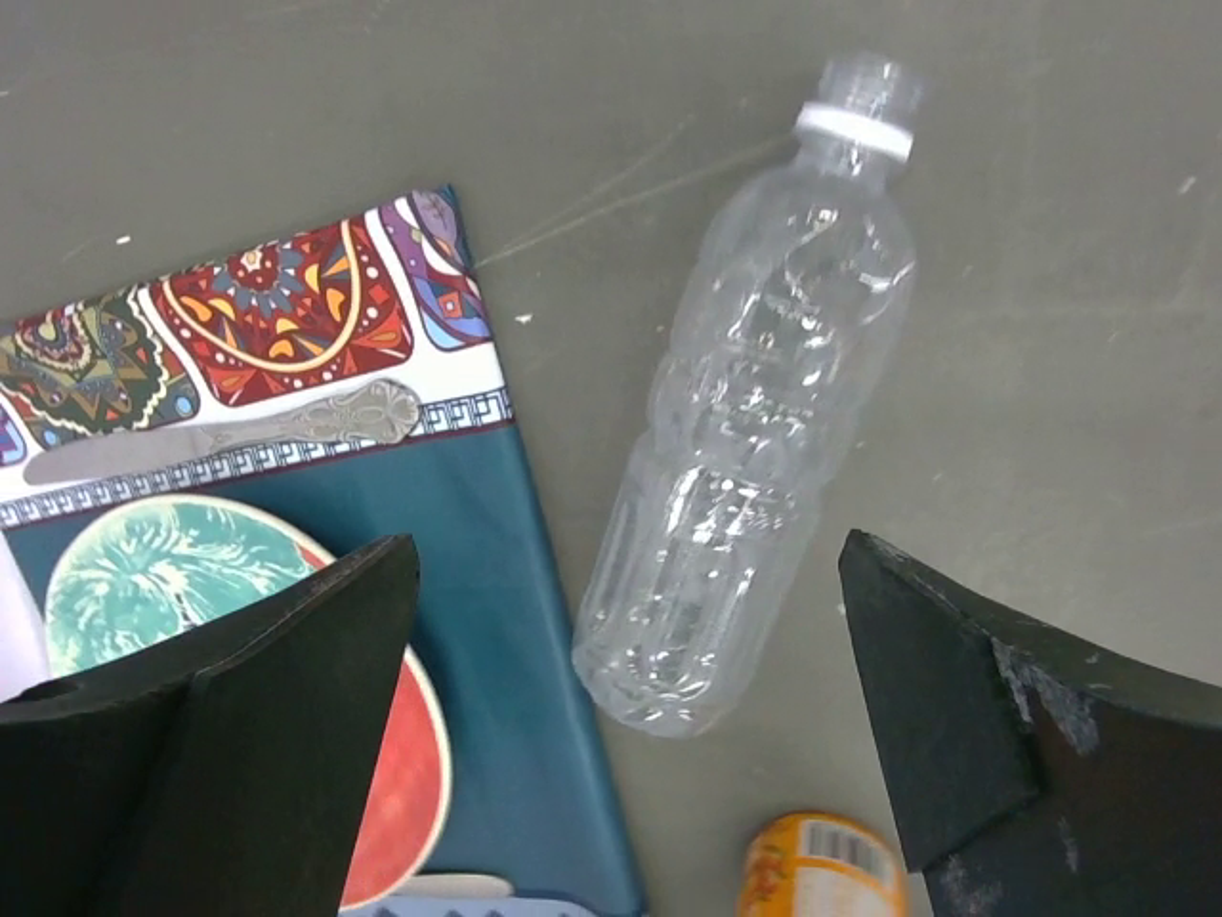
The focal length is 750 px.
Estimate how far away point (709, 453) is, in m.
0.236
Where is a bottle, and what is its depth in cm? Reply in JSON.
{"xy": [795, 300], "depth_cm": 21.7}
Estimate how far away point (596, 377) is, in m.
0.277
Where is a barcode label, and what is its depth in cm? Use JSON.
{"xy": [829, 841], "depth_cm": 28.7}
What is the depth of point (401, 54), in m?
0.262
